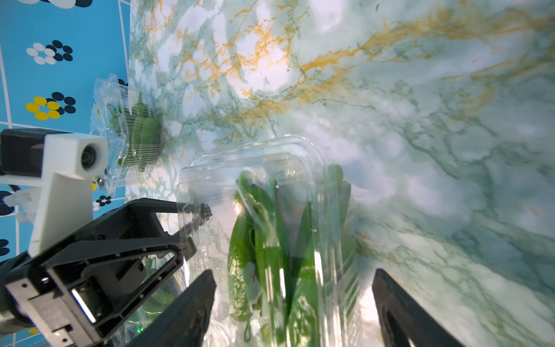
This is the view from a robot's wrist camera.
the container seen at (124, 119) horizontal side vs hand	left
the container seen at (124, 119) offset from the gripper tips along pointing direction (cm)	25.2
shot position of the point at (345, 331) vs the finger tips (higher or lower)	lower
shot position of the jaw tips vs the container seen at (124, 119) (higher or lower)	lower
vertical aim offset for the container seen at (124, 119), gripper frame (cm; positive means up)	1.5
